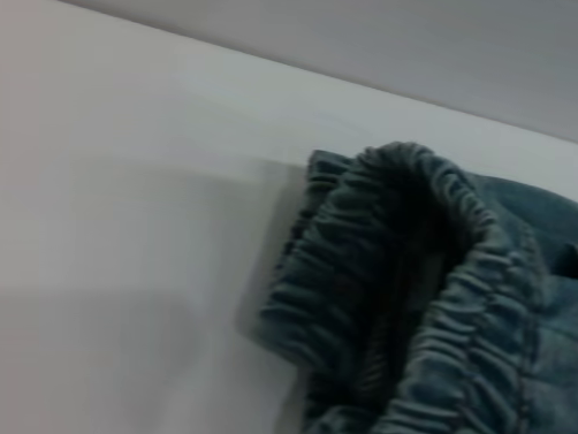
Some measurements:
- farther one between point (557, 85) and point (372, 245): point (557, 85)
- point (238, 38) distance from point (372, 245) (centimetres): 13.2
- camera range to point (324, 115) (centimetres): 35.6
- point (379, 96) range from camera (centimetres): 37.9
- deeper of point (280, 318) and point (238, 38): point (238, 38)
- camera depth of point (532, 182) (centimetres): 39.2
